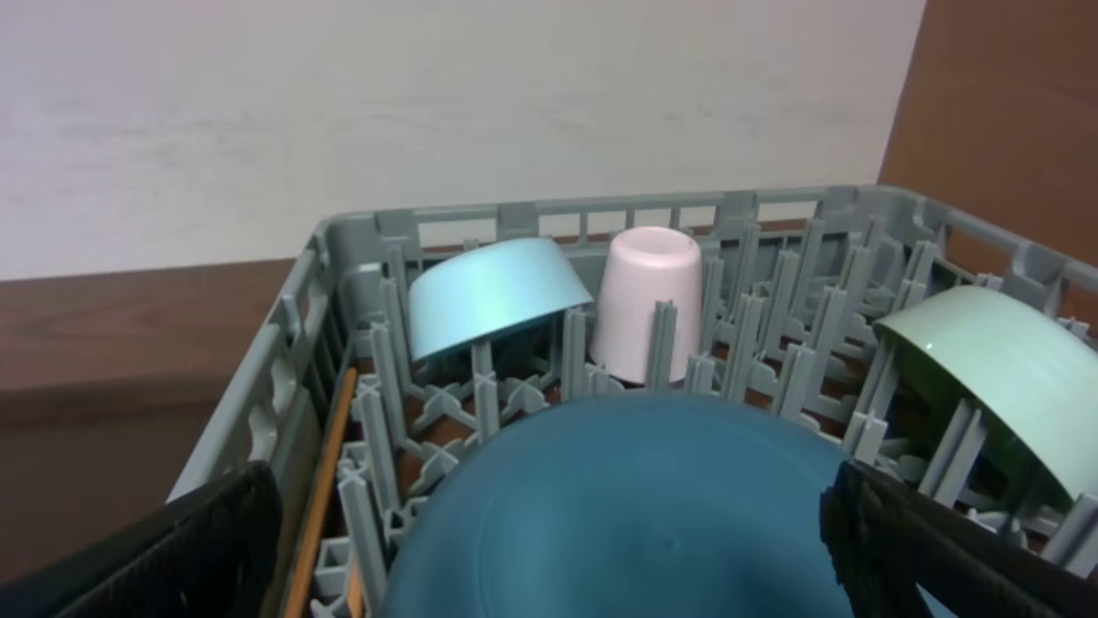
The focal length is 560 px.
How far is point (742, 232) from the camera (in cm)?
45.0
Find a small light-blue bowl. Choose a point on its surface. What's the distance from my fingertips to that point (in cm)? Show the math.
Where the fingertips would meet: pixel (542, 511), depth: about 9.5 cm
Small light-blue bowl: pixel (508, 282), depth: about 30.5 cm
Forward = object depth - fingertip depth = 30.5 - 9.5 = 21.0 cm
Right of the fingertips: about -1.9 cm
Down from the fingertips: about -4.8 cm
Distance = sqrt(forward^2 + right^2 + down^2) = sqrt(21.0^2 + (-1.9)^2 + (-4.8)^2) = 21.6 cm
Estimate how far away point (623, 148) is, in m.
0.605
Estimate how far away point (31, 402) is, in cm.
37.7
